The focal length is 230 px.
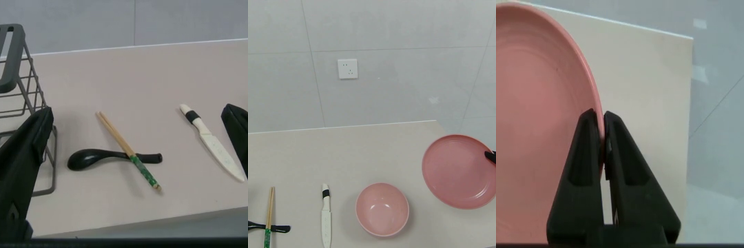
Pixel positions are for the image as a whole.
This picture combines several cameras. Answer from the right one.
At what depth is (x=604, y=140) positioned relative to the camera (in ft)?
0.360

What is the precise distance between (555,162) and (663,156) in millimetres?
267

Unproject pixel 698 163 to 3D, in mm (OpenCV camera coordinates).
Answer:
(347, 181, 1083)

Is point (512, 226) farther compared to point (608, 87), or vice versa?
point (608, 87)

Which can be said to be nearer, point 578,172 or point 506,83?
point 578,172

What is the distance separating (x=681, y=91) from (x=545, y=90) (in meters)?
0.370

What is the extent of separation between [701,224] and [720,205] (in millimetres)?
136

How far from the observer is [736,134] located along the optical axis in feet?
2.908

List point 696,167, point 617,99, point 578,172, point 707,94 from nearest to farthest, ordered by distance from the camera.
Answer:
point 578,172 < point 617,99 < point 707,94 < point 696,167

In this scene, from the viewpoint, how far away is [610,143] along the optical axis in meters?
0.103

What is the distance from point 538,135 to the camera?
0.491 ft

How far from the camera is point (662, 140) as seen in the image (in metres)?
0.402

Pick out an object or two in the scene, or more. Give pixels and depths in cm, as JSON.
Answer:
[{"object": "plate", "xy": [503, 118], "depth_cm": 16.0}]

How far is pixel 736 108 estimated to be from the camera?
779mm

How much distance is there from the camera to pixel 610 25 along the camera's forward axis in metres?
0.558

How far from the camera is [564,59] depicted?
13.3cm

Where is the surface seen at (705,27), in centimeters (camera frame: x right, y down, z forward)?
(20.3, -23.4, 57.5)

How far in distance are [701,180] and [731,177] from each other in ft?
0.440
